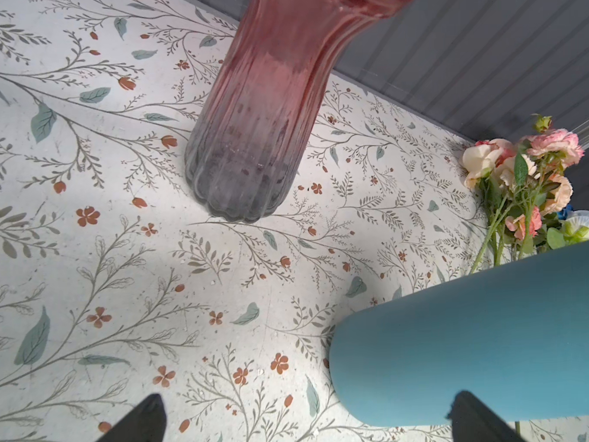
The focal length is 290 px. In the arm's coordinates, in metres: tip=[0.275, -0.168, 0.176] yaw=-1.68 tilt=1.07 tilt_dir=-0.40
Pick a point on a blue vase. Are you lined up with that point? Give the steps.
Blue vase: at (521, 338)
Going straight down, the gripper lands at: (210, 416)
Error right in the image ≈ 0.109 m
Error up in the image ≈ 0.028 m
Image right, in the arm's axes = (cos(yaw), sin(yaw)) = (cos(-1.68), sin(-1.68)) = (-0.109, -0.994)
Image up, in the arm's axes = (-sin(yaw), cos(yaw)) = (0.994, -0.109)
Move = error right × image right + error up × image up = 0.109 × (-0.109, -0.994) + 0.028 × (0.994, -0.109) = (0.016, -0.111) m
Goal = tip + move = (0.275, -0.168) + (0.016, -0.111) = (0.291, -0.279) m
Length of the move = √(0.016² + (-0.111)²) = 0.112 m
Lined up (within 0.02 m)? 0.112 ≥ 0.02, so no
